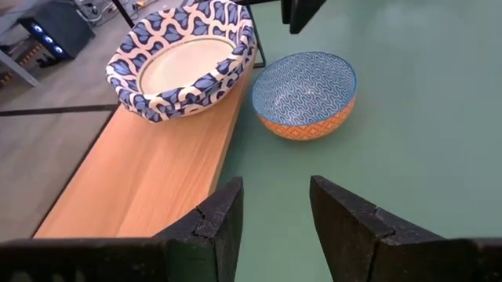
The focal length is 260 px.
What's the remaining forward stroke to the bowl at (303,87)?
27.4 cm

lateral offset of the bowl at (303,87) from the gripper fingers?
right by 6.1 cm

